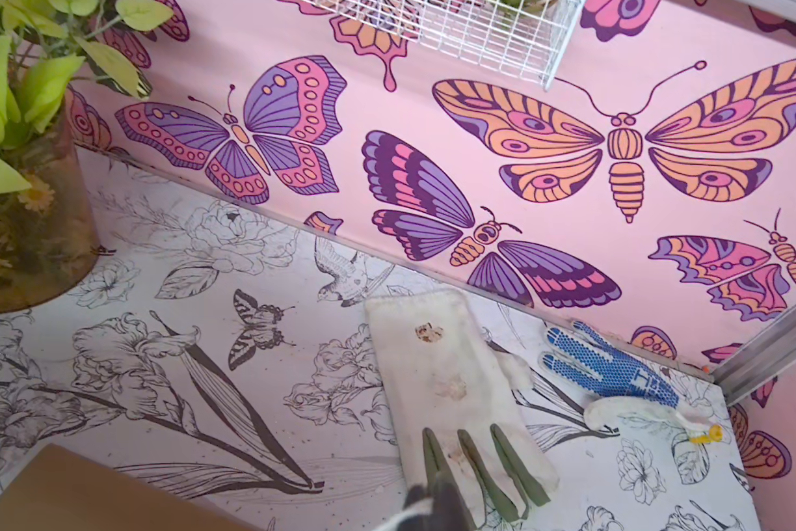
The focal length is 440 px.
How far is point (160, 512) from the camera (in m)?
0.352
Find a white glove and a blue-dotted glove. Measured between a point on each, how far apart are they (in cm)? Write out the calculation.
White glove: pixel (460, 429), depth: about 45.3 cm
Blue-dotted glove: pixel (586, 359), depth: about 54.7 cm
Gap in the image plane: about 17.0 cm
Depth gap = 54.7 - 45.3 = 9.4 cm
Straight-line distance = sqrt(gap in the image plane^2 + depth gap^2) = sqrt(17.0^2 + 9.4^2) = 19.4 cm
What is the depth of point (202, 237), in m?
0.538
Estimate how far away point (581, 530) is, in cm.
42.7
